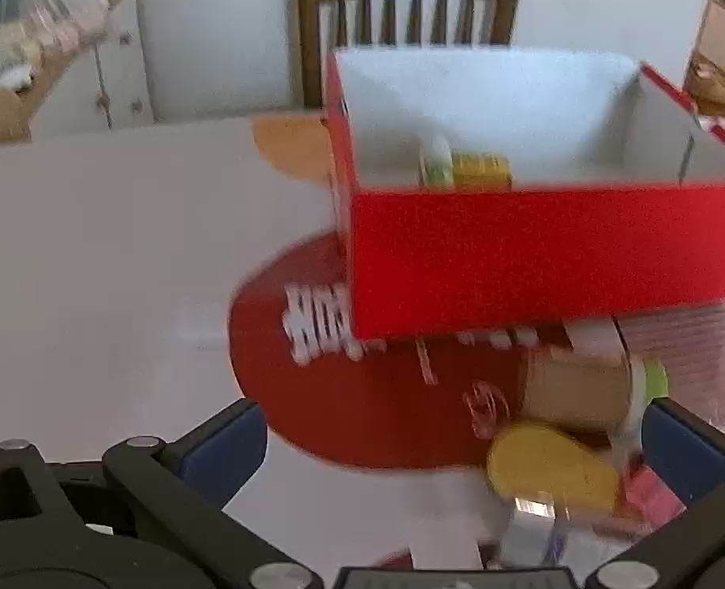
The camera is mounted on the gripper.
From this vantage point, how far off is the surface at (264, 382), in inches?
13.3

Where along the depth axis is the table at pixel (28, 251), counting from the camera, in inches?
16.5

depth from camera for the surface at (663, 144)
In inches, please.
17.1

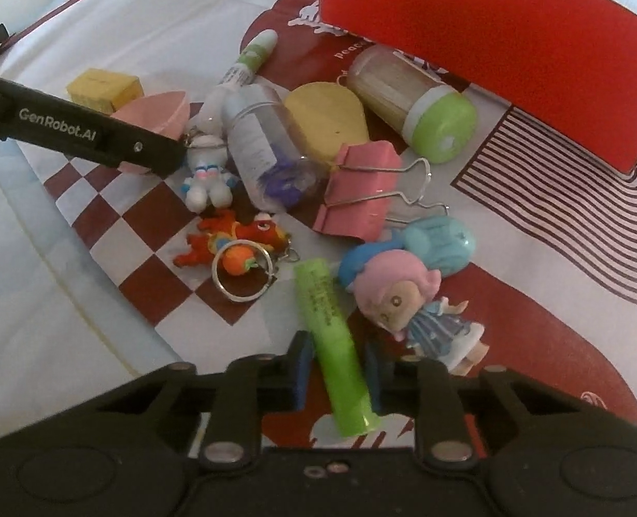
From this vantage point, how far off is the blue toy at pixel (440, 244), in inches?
6.7

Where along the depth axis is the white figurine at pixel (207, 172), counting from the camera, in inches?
7.8

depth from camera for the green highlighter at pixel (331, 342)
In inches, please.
5.8

